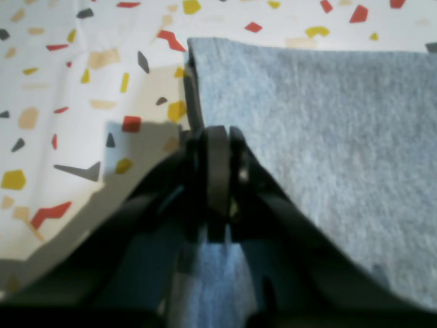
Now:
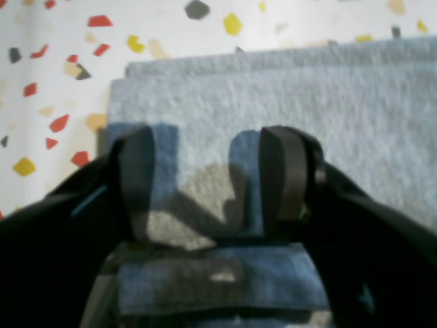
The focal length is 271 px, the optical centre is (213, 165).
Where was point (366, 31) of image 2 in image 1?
out of view
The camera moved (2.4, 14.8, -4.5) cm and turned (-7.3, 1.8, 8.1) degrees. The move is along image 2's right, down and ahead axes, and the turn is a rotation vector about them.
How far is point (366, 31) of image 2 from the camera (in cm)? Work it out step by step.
Same point in image 1: out of view, so can't triangulate
Estimated depth ≈ 14.3 cm
